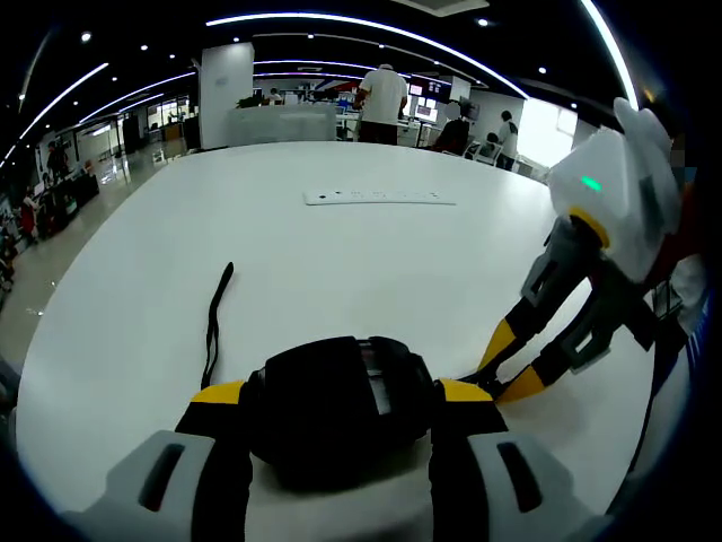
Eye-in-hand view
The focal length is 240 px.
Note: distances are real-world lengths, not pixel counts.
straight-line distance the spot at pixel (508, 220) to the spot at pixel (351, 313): 441 millimeters
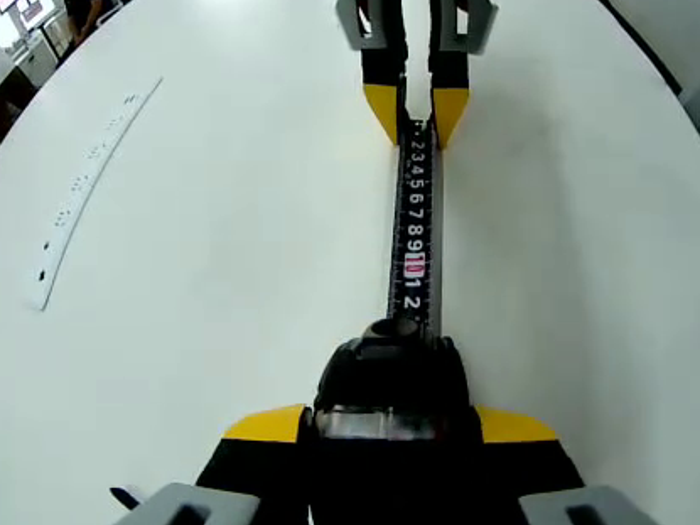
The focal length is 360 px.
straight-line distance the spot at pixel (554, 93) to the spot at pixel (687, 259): 166 millimeters
